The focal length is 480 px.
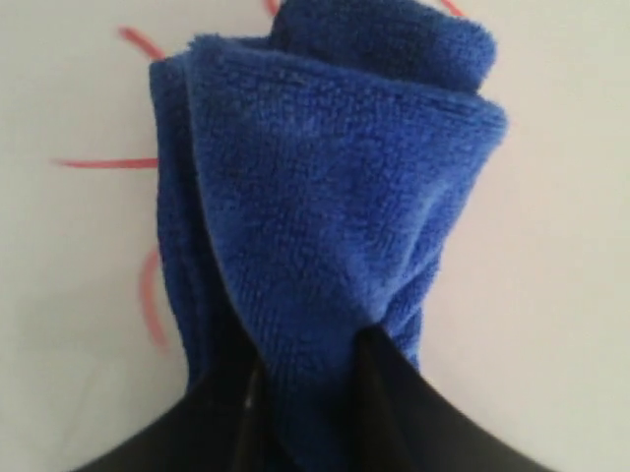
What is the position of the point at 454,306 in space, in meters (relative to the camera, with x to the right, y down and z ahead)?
(0.042, 0.027, 0.144)

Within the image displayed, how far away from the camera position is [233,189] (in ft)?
0.289

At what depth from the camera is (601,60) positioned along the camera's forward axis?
144mm

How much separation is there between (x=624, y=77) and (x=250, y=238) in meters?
0.128

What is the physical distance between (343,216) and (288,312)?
0.066 feet

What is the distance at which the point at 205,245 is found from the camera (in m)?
0.105

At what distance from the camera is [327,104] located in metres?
0.083

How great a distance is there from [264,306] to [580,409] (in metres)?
0.129

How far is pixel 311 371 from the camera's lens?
0.297 ft

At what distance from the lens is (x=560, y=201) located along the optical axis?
14.8 centimetres

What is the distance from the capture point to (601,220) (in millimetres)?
152

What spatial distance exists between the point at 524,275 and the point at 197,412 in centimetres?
11.3

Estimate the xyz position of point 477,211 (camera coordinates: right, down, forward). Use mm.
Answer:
(48, -1, 143)

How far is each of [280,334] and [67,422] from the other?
0.082 m

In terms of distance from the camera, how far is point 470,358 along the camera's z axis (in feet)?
0.486

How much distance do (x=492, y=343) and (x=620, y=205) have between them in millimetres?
59

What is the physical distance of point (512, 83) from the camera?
0.457ft

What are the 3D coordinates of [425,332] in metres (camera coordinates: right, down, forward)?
(0.033, 0.034, 0.144)

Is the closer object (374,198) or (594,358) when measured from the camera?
(374,198)

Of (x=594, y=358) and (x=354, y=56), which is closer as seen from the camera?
(x=354, y=56)

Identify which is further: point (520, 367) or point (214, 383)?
point (520, 367)
